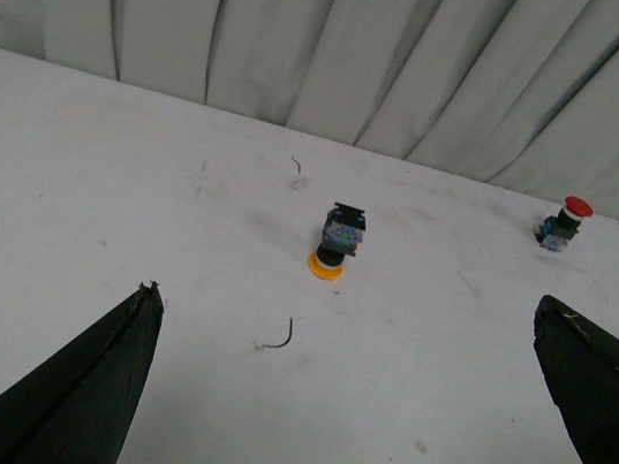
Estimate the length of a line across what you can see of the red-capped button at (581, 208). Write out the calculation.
Actual span: about 3.6 cm
Endpoints: (566, 200), (591, 213)
Span in the image = sqrt((591 - 566)^2 + (213 - 200)^2) = 28 px
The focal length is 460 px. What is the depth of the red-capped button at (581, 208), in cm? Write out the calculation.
Distance from the camera = focal length * actual span / span in the image = 460 * 3.6 / 28 = 59.1 cm
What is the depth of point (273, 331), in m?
0.40
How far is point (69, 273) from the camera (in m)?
0.39
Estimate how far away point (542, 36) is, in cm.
53.4
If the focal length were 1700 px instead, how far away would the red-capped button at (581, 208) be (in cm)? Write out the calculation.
Distance from the camera = focal length * actual span / span in the image = 1700 * 3.6 / 28 = 218.6 cm
